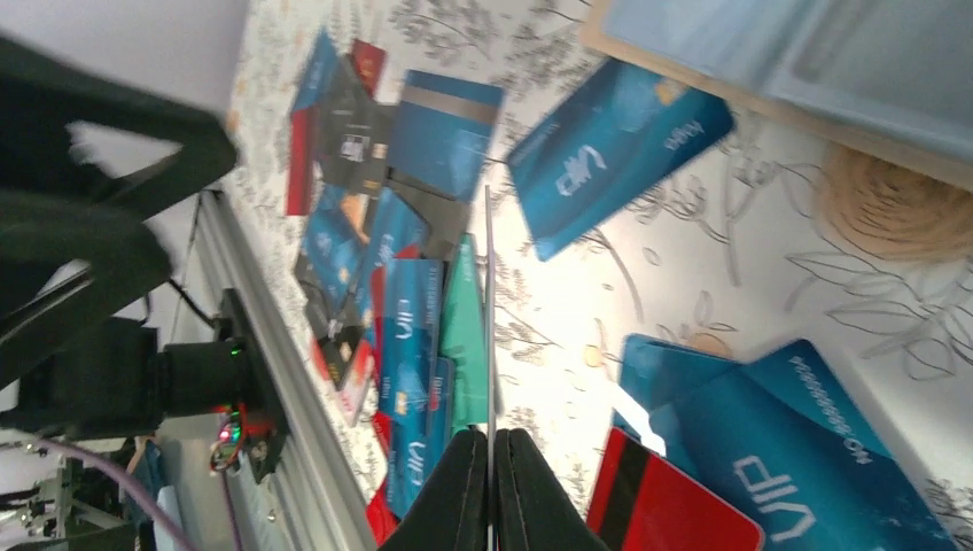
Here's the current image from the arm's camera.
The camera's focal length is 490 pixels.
If the gripper ignored the item closer to the image's top edge, which of the blue card at [637, 123] or the red-circled card at [653, 513] would it pick?
The red-circled card.
Plotting raw top-origin pixel (x, y) centers on a standard y-up chart, which point sits nearer the chart's top, the red-circled card at [653, 513] or the blue card at [637, 123]?
The red-circled card.
